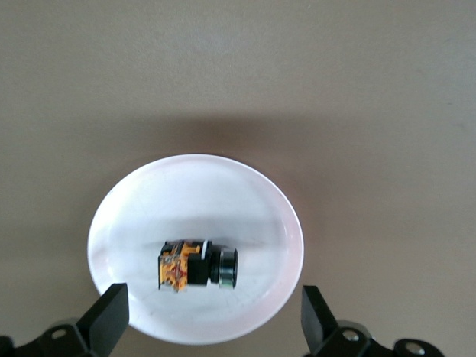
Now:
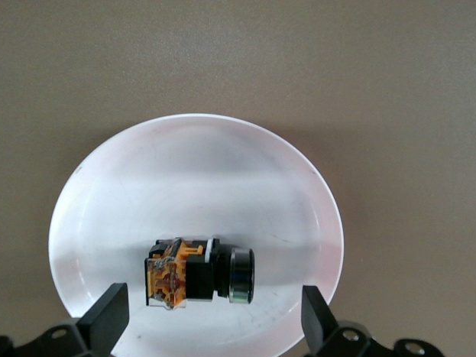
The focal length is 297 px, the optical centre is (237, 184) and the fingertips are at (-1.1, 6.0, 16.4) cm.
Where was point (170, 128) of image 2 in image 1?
[176, 161]
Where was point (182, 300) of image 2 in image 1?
[185, 286]
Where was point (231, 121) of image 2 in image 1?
[222, 159]
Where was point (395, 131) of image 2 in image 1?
[345, 163]
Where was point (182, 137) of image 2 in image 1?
[186, 167]
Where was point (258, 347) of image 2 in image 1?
[242, 321]
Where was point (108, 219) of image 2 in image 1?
[130, 225]
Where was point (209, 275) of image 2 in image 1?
[204, 268]
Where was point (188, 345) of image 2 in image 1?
[188, 320]
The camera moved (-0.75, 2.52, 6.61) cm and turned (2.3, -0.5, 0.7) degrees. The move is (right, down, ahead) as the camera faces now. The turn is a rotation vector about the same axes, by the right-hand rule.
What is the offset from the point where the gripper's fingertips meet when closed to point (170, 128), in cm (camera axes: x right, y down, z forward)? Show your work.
Match in image 1: (176, 161)
Lens distortion: small
Corrected for the turn = (176, 161) rotated by (-2.3, 0.5, -0.7) degrees = (179, 174)
Shift in y = 174 - 128 = 46 px
Pixels from centre = 174 - 184 = -10 px
Depth = (focal length · move down - pixels from centre · move ahead) / shift = (297 · 2.52 - (-10) · 6.61) / 46 = (748.44 - (-66.1)) / 46 = 814.54 / 46 = 17.7 cm
Right of the camera = (x - centre x) · depth / focal length = (170 - 237) · 17.7 / 297 = -4.0 cm
Down from the camera = (y - centre y) · depth / focal length = (128 - 184) · 17.7 / 297 = -3.3 cm
From the fingertips = (right, down, depth) - fingertips = (-4.0, -3.3, 17.7) - (-1.1, 6.0, 16.4) = (-2.9, -9.3, 1.3) cm
Between the fingers? no
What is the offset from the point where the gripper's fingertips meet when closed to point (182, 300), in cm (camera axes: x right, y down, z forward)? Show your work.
Match in image 1: (185, 286)
Lens distortion: small
Corrected for the turn = (185, 286) rotated by (-2.3, 0.5, -0.7) degrees = (188, 300)
Shift in x = 188 - 182 = 6 px, too small to triangulate
Depth by eye ≈ 18.3 cm
Right of the camera = (x - centre x) · depth / focal length = (182 - 237) · 18.3 / 297 = -3.4 cm
Down from the camera = (y - centre y) · depth / focal length = (300 - 184) · 18.3 / 297 = 7.1 cm
From the fingertips = (right, down, depth) - fingertips = (-3.4, 7.1, 18.3) - (-1.1, 6.0, 16.4) = (-2.3, 1.1, 1.9) cm
Between the fingers? no
